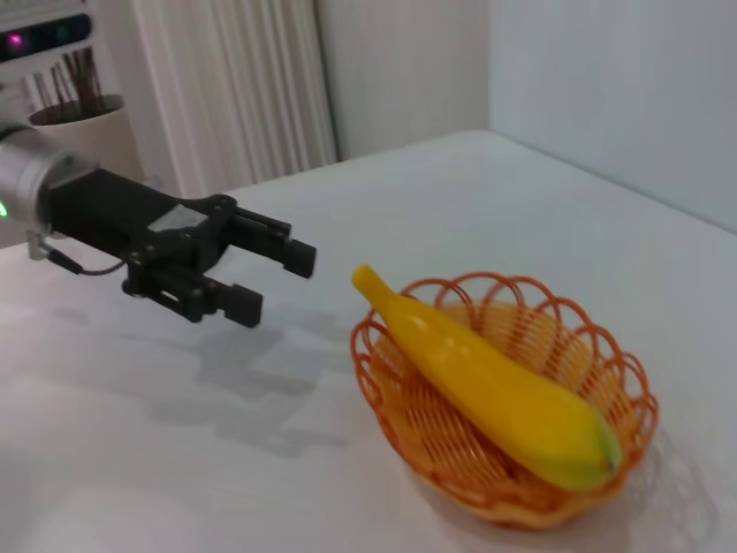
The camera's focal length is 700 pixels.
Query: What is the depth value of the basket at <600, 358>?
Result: about 348 mm
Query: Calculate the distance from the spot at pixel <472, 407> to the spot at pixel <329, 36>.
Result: about 1543 mm
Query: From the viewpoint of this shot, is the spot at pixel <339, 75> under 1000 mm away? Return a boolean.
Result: false
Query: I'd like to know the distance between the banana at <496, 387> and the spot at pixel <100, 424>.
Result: about 238 mm
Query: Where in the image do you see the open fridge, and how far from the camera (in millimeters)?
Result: no open fridge in this image
